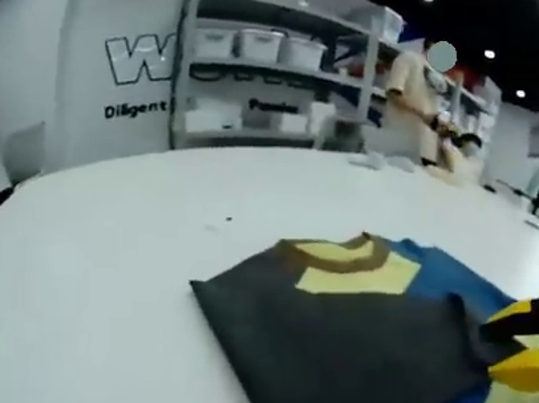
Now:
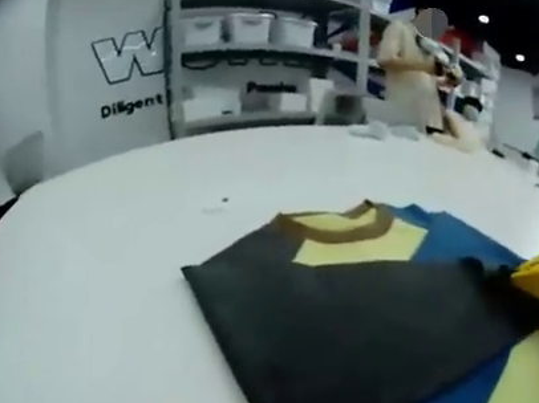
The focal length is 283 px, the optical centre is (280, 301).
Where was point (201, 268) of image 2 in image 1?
[208, 284]
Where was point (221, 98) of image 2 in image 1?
[223, 112]
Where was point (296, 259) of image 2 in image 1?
[299, 285]
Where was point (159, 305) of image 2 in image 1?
[164, 318]
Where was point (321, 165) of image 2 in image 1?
[321, 191]
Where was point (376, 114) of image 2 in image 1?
[373, 143]
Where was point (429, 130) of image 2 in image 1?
[424, 162]
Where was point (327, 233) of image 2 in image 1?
[327, 262]
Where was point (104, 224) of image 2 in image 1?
[106, 228]
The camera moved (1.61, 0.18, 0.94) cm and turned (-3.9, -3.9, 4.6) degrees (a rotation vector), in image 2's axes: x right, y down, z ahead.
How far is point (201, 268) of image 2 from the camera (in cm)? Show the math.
Match in image 1: (208, 284)
Lens distortion: small
With the camera's turn undone = (208, 284) rotated by (3.9, 3.9, -4.6) degrees = (226, 270)
Parallax in x = 226 - 201 = 25 px
Pixels from centre = 226 - 280 = -54 px
Depth = (focal length × move right - pixels from centre × move ahead) / parallax = (283 × 1.61 - (-54) × 0.94) / 25 = (455.63 - (-50.76)) / 25 = 506.39 / 25 = 20.3 cm
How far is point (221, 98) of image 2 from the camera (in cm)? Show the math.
Match in image 1: (223, 112)
Lens distortion: too large to triangulate
Estimated depth ≈ 161.7 cm
